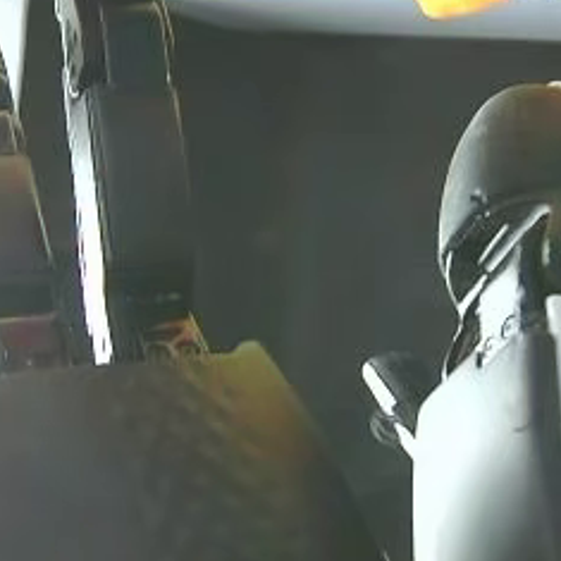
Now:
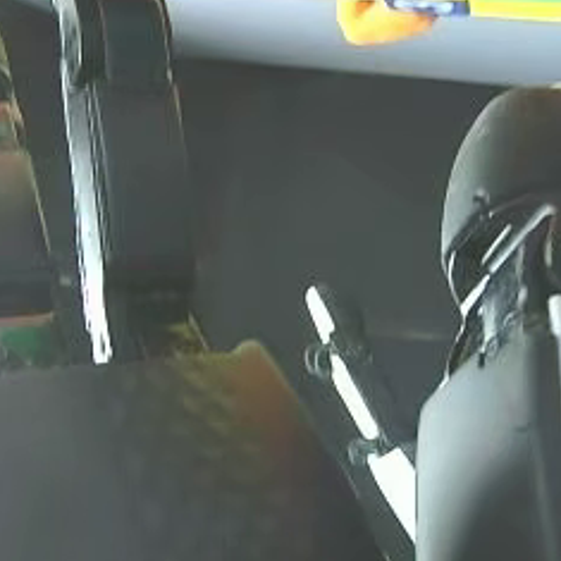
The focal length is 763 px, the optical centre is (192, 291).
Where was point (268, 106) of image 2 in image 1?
[340, 77]
